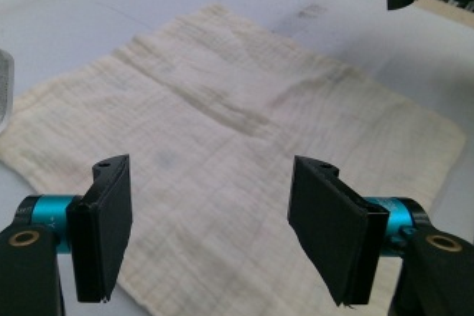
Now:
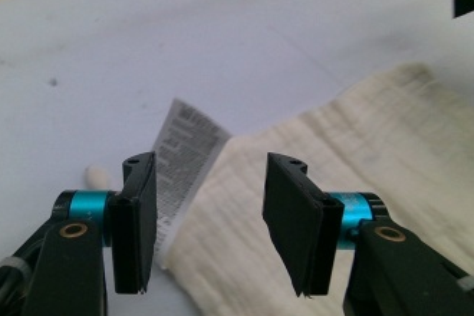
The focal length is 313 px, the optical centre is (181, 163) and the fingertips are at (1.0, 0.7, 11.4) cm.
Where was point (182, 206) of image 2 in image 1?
[5, 117]
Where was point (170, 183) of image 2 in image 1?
out of view
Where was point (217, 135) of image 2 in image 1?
[6, 58]
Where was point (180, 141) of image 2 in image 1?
out of view
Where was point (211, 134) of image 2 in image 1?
[2, 58]
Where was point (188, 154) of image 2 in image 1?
out of view
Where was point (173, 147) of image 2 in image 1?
out of view
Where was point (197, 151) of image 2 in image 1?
out of view
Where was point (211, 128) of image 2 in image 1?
out of view
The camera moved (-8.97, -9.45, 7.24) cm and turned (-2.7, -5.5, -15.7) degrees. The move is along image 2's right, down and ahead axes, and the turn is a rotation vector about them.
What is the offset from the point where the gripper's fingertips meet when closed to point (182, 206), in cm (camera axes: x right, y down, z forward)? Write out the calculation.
Match in image 1: (5, 117)
Lens distortion: small
With the camera's turn undone = (5, 117) rotated by (2.7, 5.5, 15.7) degrees = (61, 64)
Shift in y = 64 - 206 = -142 px
Pixels from centre = 64 - 163 = -99 px
Depth = (focal length * move down - pixels from centre * move ahead) / shift = (313 * (-9.45) - (-99) * 7.24) / (-142) = (-2957.85 - (-716.76)) / (-142) = -2241.09 / (-142) = 15.8 cm
Right of the camera = (x - centre x) * depth / focal length = (182 - 181) * 15.8 / 313 = 0.1 cm
Down from the camera = (y - centre y) * depth / focal length = (206 - 163) * 15.8 / 313 = 2.2 cm
From the fingertips = (right, down, depth) - fingertips = (0.1, 2.2, 15.8) - (1.0, 0.7, 11.4) = (-0.9, 1.5, 4.4) cm
Between the fingers? no
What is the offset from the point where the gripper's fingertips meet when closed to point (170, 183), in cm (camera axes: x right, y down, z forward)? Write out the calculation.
Match in image 1: out of view, so can't triangulate
Depth by eye ≈ 14.8 cm
Right of the camera = (x - centre x) * depth / focal length = (170 - 181) * 14.8 / 313 = -0.5 cm
Down from the camera = (y - centre y) * depth / focal length = (183 - 163) * 14.8 / 313 = 0.9 cm
From the fingertips = (right, down, depth) - fingertips = (-0.5, 0.9, 14.8) - (1.0, 0.7, 11.4) = (-1.5, 0.2, 3.4) cm
Between the fingers? no
